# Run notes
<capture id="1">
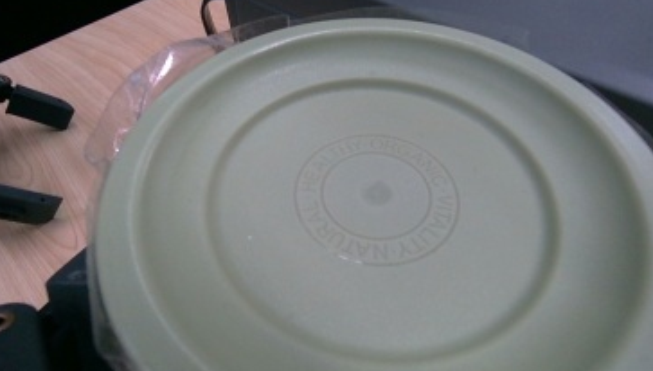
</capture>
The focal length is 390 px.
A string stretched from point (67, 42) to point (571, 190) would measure 19 inches.
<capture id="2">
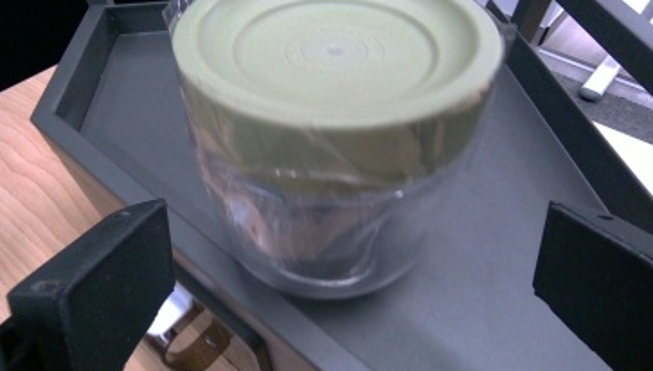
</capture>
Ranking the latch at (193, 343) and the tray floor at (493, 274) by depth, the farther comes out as the latch.
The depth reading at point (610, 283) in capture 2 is 3 inches.
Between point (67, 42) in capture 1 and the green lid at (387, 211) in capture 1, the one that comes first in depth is the green lid at (387, 211) in capture 1.
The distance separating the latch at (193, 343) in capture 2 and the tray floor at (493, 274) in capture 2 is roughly 8 inches.
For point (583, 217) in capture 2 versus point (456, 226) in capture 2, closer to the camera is point (583, 217) in capture 2.
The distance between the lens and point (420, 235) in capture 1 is 3 inches.
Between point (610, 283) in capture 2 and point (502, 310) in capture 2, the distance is 3 inches.
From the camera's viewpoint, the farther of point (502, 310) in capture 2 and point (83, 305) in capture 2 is point (502, 310) in capture 2.
